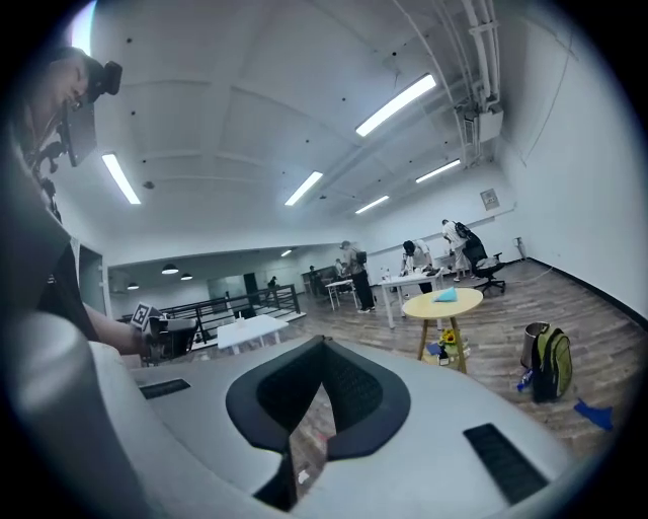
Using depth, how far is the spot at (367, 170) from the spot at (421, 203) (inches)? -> 124.6in
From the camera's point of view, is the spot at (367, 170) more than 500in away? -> no
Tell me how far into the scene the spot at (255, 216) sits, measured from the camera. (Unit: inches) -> 205.5in
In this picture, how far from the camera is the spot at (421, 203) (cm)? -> 598.6cm
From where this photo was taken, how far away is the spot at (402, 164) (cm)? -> 464.9cm
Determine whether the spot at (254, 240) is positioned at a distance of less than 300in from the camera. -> yes
